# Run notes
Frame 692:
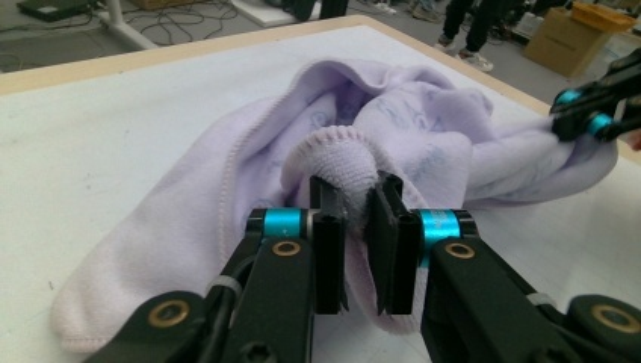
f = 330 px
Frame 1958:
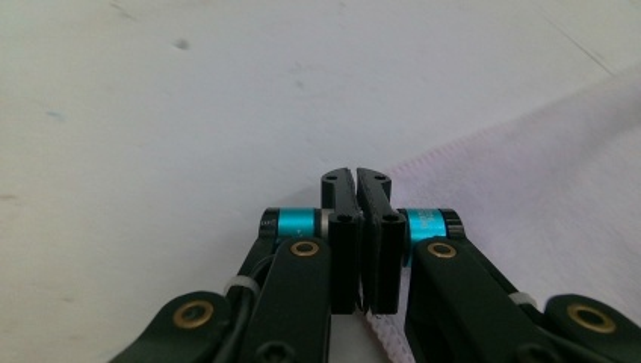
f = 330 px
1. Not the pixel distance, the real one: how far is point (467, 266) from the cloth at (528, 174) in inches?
~3.5 inches
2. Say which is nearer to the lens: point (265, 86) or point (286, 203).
point (286, 203)
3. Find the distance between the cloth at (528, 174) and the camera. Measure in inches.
~5.2 inches
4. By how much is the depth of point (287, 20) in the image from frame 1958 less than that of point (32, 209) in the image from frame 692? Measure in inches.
1.4 inches
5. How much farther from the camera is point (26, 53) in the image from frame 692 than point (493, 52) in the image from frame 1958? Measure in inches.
48.6 inches
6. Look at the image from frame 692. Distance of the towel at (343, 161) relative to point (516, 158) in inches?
~6.5 inches
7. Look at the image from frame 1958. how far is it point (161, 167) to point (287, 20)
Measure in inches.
~3.9 inches
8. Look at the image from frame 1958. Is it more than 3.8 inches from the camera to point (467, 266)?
nope
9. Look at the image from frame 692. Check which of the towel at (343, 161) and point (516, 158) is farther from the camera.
point (516, 158)
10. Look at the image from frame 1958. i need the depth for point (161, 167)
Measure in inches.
~4.7 inches
